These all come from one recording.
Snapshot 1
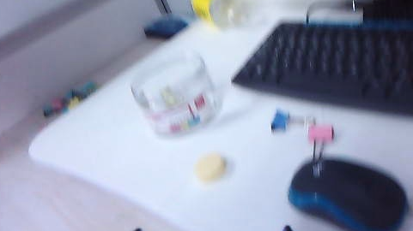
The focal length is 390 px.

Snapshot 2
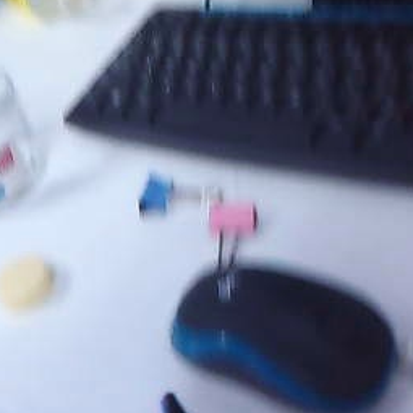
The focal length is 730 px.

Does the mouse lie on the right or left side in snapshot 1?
right

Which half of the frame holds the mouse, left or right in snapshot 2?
right

